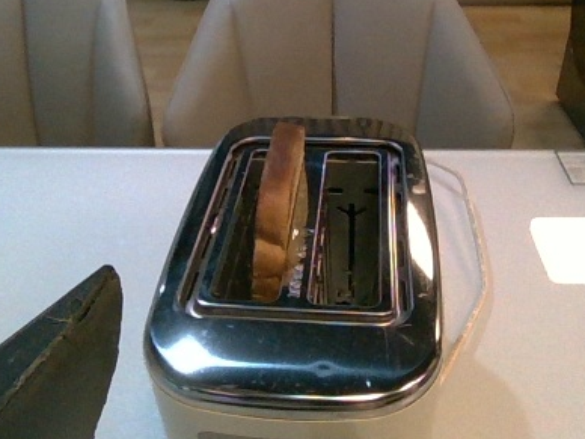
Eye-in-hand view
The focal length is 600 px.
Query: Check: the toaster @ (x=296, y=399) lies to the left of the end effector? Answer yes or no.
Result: yes
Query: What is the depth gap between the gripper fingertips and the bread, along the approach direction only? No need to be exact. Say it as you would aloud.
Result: eight inches
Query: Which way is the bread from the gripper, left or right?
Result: left
